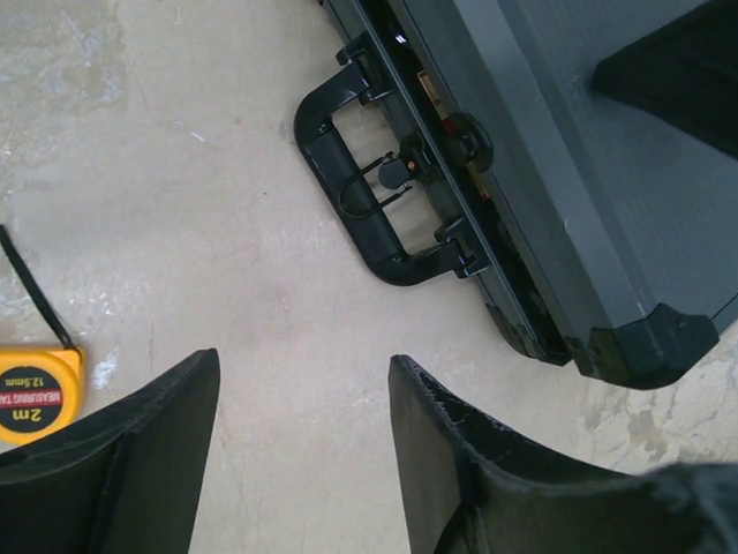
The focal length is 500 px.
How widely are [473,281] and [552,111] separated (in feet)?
0.465

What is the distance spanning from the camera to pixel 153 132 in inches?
11.70

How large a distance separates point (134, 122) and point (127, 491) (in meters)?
0.274

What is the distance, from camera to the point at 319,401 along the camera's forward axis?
0.342 meters

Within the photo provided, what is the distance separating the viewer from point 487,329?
0.372 m

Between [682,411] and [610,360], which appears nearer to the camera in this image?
[610,360]

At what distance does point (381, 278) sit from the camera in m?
0.333

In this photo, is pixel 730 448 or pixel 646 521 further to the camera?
pixel 730 448

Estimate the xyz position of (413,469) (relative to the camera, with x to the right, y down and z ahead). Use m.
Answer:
(0.009, 0.042, 0.109)

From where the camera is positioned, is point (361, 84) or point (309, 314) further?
point (309, 314)

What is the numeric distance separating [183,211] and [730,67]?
0.274 m

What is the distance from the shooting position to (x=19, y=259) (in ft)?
0.921

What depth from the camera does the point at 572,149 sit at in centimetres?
25.8

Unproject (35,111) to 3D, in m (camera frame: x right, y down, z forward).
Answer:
(-0.198, -0.098, 0.278)

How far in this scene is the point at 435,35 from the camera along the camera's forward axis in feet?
0.791

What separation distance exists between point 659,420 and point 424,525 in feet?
1.314

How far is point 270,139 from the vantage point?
0.317 metres
